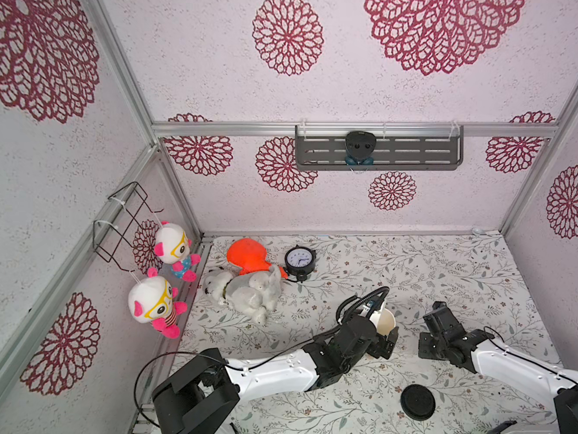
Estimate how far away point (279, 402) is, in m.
0.846
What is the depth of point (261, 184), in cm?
111.6
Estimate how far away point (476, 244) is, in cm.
121.0
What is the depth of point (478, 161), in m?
1.060
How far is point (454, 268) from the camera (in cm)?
114.0
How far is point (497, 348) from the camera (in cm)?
59.7
